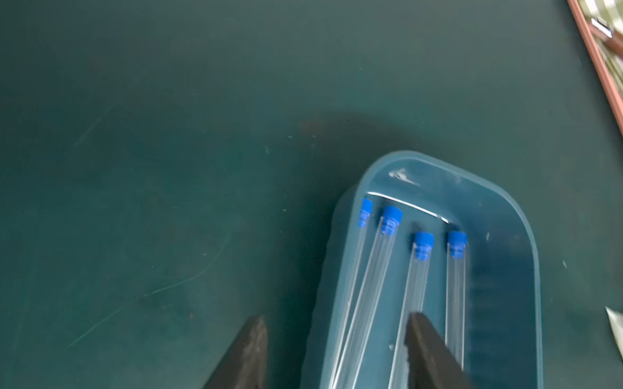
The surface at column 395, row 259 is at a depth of 11.8 in.
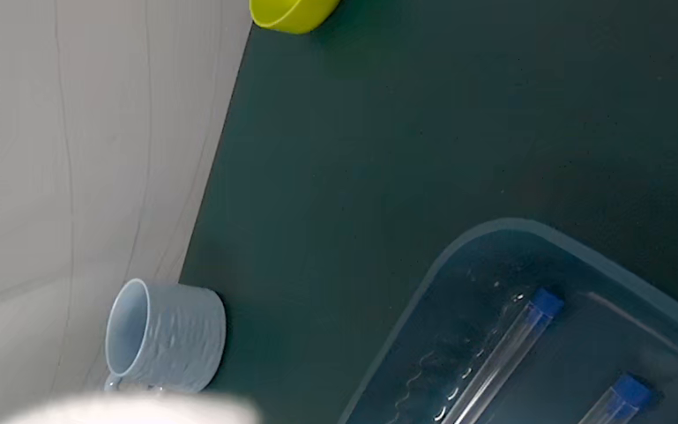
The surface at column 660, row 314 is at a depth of 10.4 in.
